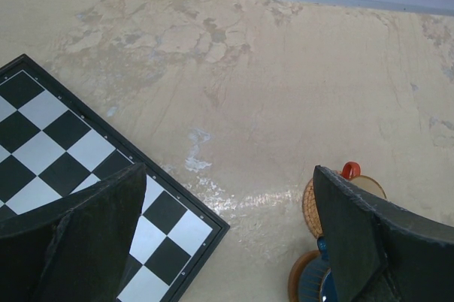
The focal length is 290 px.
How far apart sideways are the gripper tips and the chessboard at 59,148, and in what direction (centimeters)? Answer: Something like 19.3 centimeters left.
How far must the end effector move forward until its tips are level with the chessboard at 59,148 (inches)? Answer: 4.4 inches ahead.
